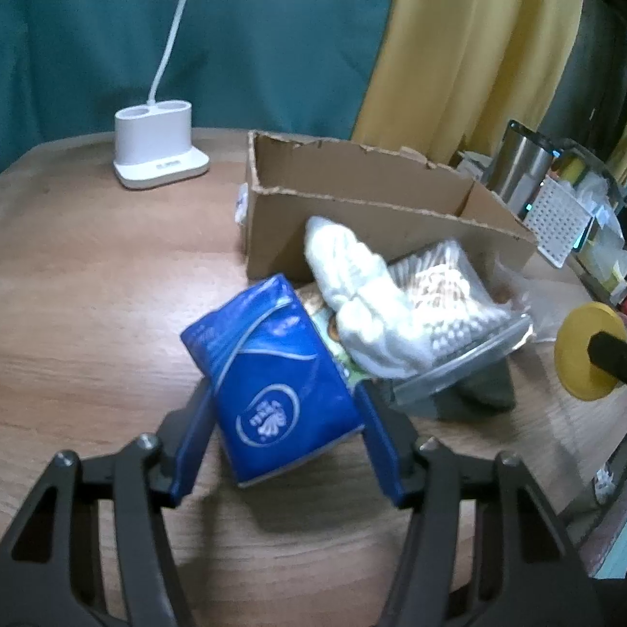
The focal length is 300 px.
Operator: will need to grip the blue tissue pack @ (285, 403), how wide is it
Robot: 4.7 centimetres.
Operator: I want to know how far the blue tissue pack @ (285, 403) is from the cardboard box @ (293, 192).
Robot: 10.9 centimetres.
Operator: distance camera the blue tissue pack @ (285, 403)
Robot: 10.4 centimetres.
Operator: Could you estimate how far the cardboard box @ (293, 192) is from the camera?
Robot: 15.1 centimetres.
